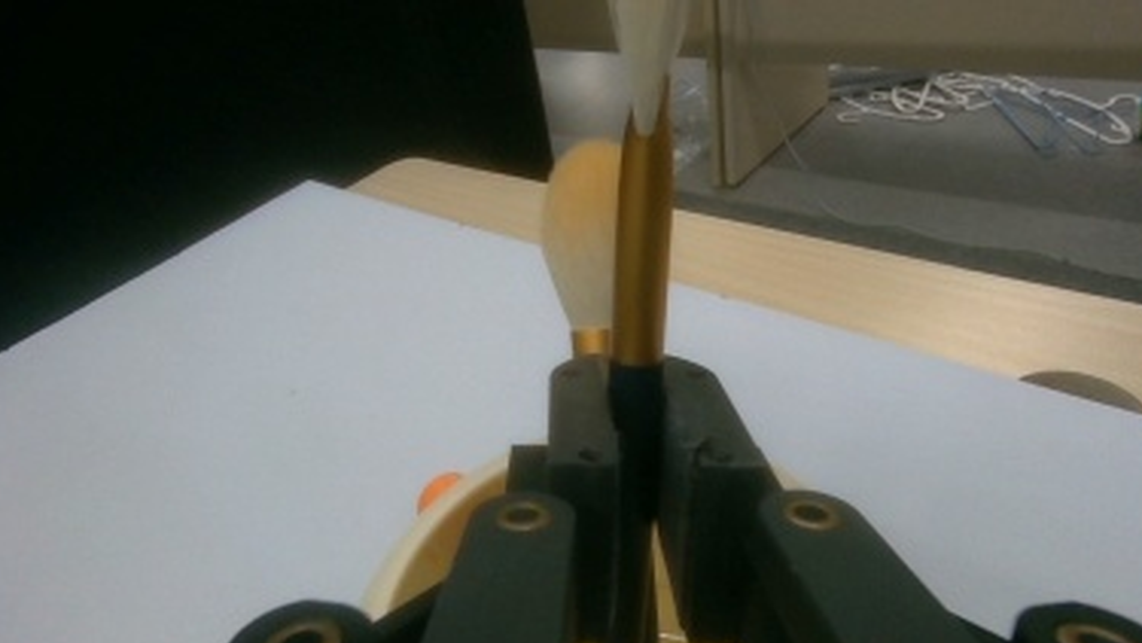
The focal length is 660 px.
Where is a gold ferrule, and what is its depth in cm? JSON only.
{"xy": [644, 211], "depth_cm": 8.7}
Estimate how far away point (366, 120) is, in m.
1.070
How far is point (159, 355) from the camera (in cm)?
39.3
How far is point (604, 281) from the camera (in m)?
0.101
